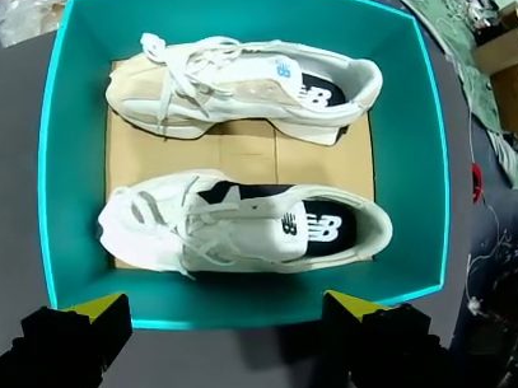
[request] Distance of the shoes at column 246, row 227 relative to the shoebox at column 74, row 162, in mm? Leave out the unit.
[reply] 171
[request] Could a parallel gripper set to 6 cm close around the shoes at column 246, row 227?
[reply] No.
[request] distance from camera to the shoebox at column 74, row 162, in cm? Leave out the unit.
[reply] 22.6
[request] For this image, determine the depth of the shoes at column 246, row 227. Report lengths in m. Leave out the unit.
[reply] 0.228
